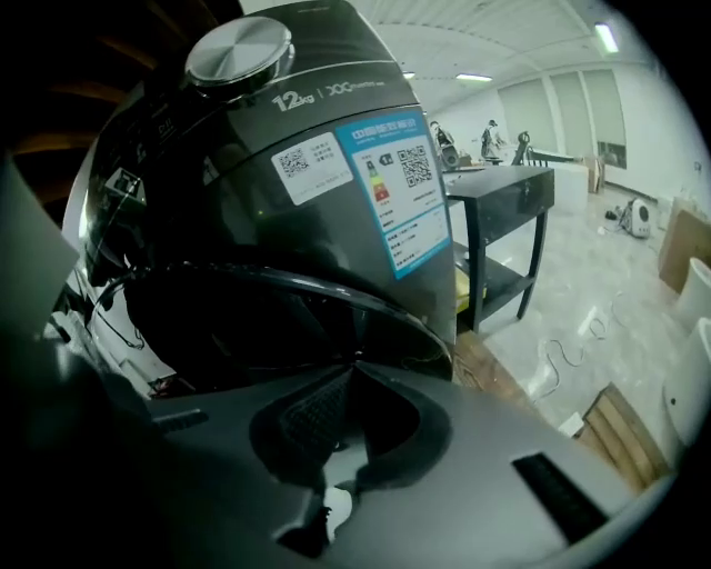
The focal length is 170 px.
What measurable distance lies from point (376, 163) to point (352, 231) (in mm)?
46

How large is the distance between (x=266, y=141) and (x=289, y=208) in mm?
42

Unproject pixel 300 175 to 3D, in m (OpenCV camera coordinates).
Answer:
(-0.031, -0.061, 0.084)

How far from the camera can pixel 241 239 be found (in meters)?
0.096

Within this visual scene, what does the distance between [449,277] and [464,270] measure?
74.0 centimetres

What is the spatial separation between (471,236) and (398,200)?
17.36 inches

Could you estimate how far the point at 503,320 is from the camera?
2.675 feet

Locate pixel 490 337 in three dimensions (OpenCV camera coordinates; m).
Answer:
(0.793, 0.320, 0.788)

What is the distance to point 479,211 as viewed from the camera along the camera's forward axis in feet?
1.143

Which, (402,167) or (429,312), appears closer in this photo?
(402,167)

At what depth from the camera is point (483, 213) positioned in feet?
1.156

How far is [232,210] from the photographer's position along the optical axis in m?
0.082

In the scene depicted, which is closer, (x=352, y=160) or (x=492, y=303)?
(x=352, y=160)

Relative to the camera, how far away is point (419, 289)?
14.1 cm

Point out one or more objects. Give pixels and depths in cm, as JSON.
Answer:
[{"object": "washing machine", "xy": [333, 145], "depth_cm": 8.1}]

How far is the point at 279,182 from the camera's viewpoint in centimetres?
8.3

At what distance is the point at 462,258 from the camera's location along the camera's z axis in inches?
33.50

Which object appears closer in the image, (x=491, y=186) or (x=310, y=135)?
(x=310, y=135)
